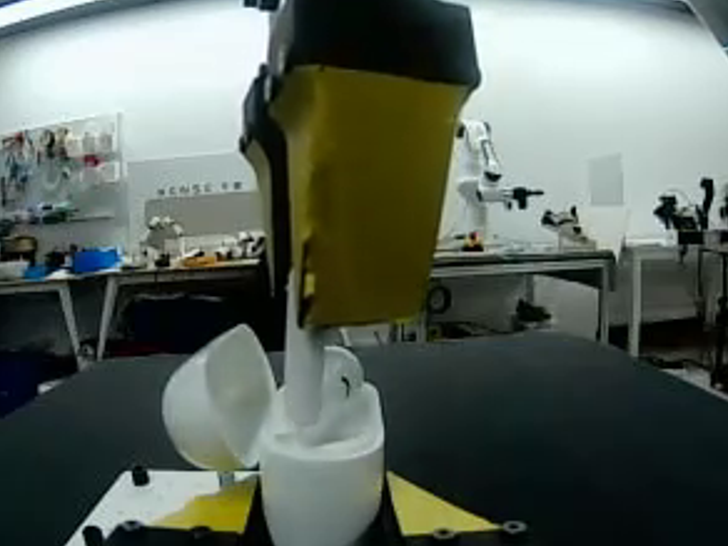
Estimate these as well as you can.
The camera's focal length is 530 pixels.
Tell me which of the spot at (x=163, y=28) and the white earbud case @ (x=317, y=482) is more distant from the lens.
The spot at (x=163, y=28)
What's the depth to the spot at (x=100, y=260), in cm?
Approx. 267.2 cm
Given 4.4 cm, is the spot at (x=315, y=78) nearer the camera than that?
Nope
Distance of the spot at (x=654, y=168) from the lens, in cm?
Approx. 307.5 cm
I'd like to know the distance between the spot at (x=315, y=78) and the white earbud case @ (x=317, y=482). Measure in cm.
Approx. 6.7 cm
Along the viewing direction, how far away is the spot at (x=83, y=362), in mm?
Approx. 2495 mm
